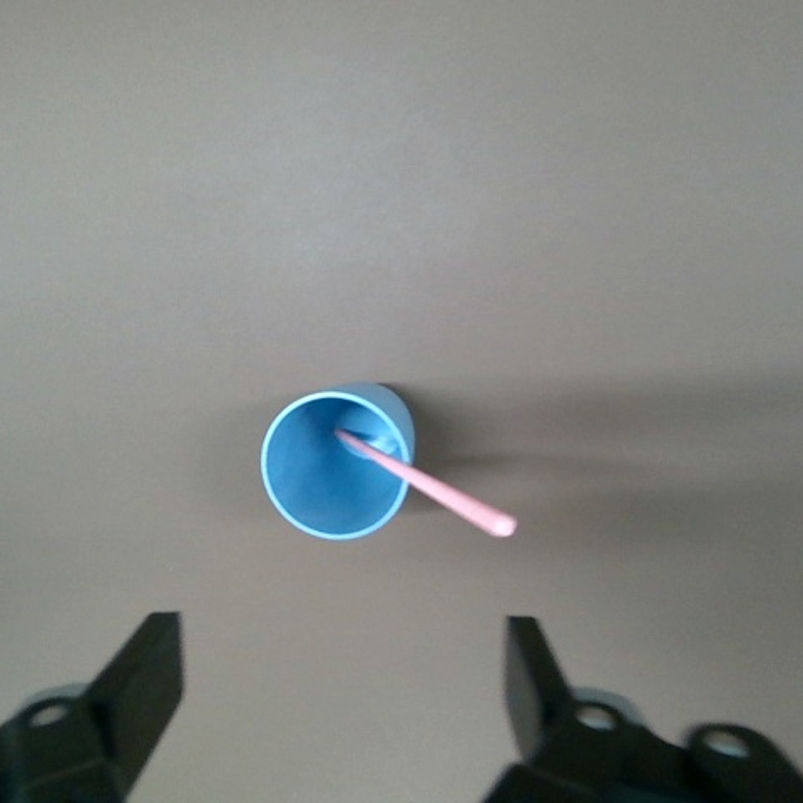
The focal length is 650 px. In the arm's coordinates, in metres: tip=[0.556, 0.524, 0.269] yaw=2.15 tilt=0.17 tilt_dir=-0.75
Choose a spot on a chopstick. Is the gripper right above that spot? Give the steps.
Chopstick: pixel (425, 482)
Spot straight below the gripper: (440, 430)
Error right in the picture ≈ 0.009 m (as if seen from straight overhead; perspective puts the point's pixel left of the landing spot)
Error up in the picture ≈ 0.013 m (as if seen from straight overhead; perspective puts the point's pixel below the landing spot)
Picture right, in the arm's axes = (cos(yaw), sin(yaw)) = (cos(2.15), sin(2.15)) = (-0.547, 0.837)
Picture up, in the arm's axes = (-sin(yaw), cos(yaw)) = (-0.837, -0.547)
Move = error right * picture right + error up * picture up = 0.009 * (-0.547, 0.837) + 0.013 * (-0.837, -0.547) = (-0.016, 0.000) m
Target = tip + move = (0.556, 0.524) + (-0.016, 0.000) = (0.540, 0.524) m
Length of the move = sqrt((-0.016)^2 + 0.000^2) = 0.016 m
Lined up (within 0.02 m)? 0.016 < 0.02, so yes
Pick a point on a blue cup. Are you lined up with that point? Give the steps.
Blue cup: pixel (335, 465)
Spot straight below the gripper: (440, 430)
Error right in the picture ≈ -0.065 m
Error up in the picture ≈ -0.019 m
Picture right, in the arm's axes = (cos(yaw), sin(yaw)) = (cos(2.15), sin(2.15)) = (-0.547, 0.837)
Picture up, in the arm's axes = (-sin(yaw), cos(yaw)) = (-0.837, -0.547)
Move = error right * picture right + error up * picture up = -0.065 * (-0.547, 0.837) + (-0.019) * (-0.837, -0.547) = (0.051, -0.044) m
Target = tip + move = (0.556, 0.524) + (0.051, -0.044) = (0.607, 0.480) m
Length of the move = sqrt(0.051^2 + (-0.044)^2) = 0.067 m
Lined up (within 0.02 m)? 0.067 >= 0.02, so no
